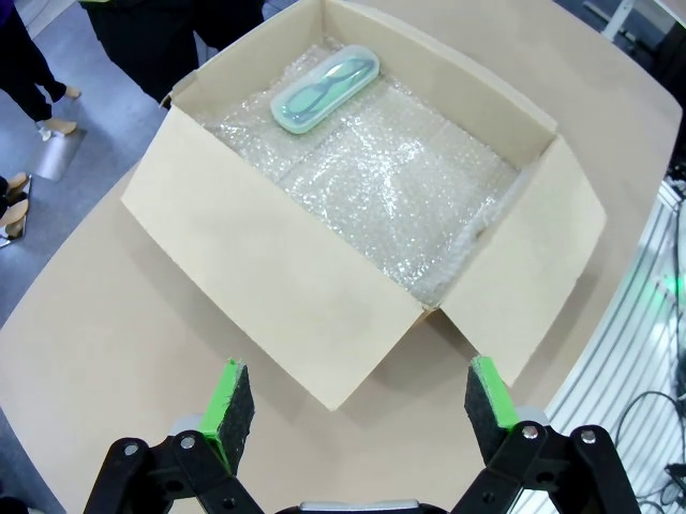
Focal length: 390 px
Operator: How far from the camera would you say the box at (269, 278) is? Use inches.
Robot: Roughly 13.6 in
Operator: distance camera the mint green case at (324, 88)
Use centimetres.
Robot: Roughly 46.0 cm
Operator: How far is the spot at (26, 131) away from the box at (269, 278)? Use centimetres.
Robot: Roughly 225.9 cm
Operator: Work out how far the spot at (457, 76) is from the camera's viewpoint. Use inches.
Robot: Roughly 16.2 in
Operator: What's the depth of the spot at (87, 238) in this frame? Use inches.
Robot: Roughly 17.3 in
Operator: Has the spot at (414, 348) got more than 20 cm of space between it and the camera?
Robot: Yes
